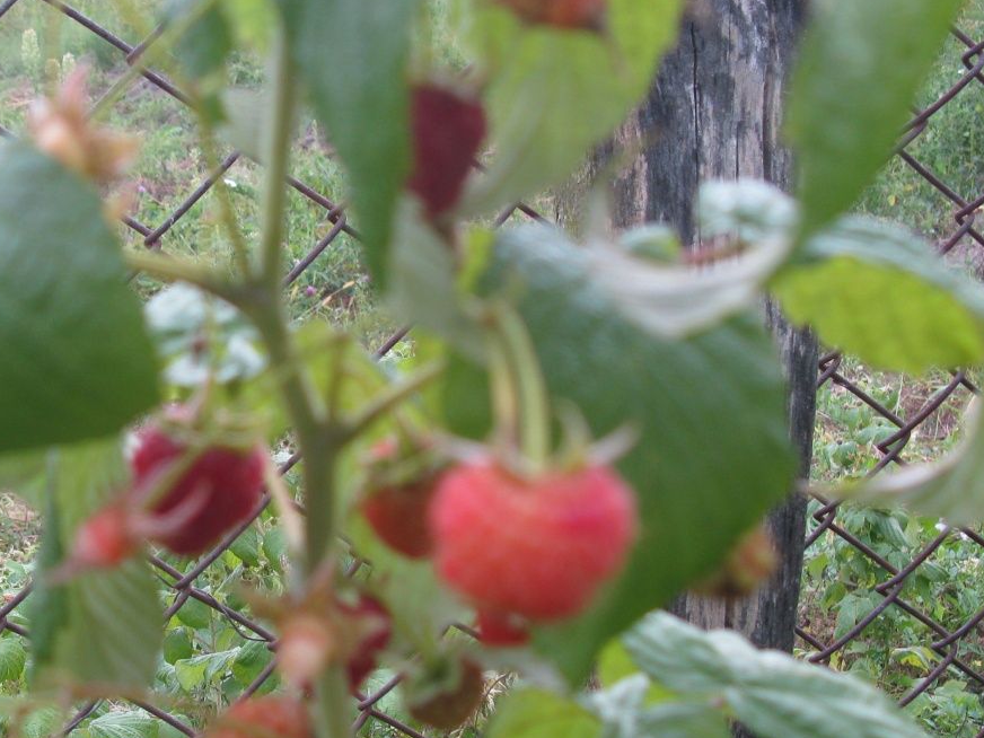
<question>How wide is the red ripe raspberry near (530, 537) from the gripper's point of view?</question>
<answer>0.7 inches.</answer>
